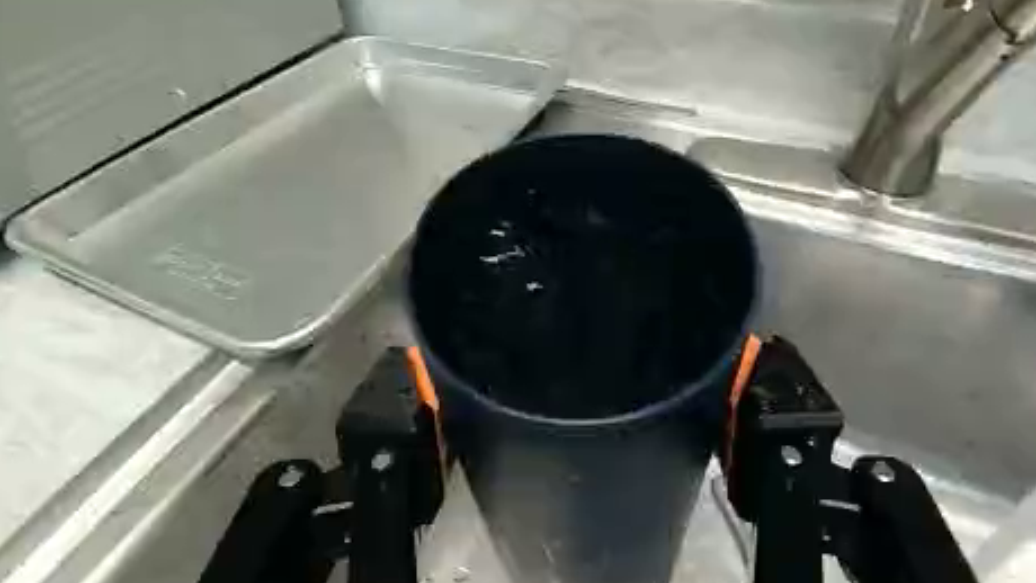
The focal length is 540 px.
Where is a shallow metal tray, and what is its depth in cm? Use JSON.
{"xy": [242, 226], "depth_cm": 35.4}
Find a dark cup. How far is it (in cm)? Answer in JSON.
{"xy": [584, 282], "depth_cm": 16.6}
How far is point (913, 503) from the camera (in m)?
0.111
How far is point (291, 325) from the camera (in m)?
0.277
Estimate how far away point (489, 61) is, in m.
0.483
